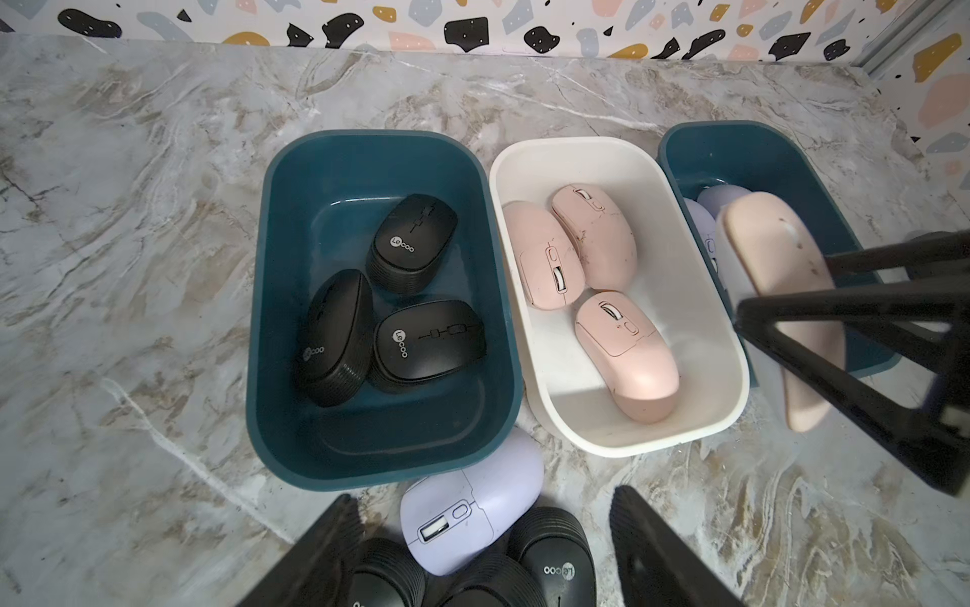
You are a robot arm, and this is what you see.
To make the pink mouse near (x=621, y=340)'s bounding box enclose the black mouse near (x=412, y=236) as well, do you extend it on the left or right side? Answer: Left.
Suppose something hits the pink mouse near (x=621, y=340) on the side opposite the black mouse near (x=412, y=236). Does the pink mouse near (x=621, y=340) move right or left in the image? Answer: Left.
